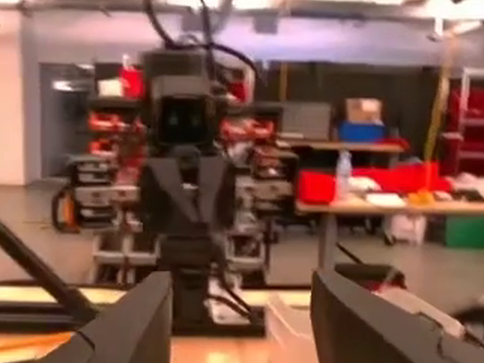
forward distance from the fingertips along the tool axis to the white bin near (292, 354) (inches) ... 13
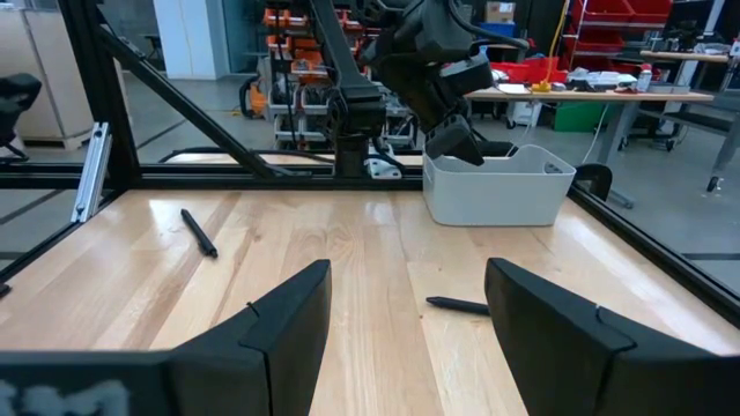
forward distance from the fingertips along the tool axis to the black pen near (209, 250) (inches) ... 12
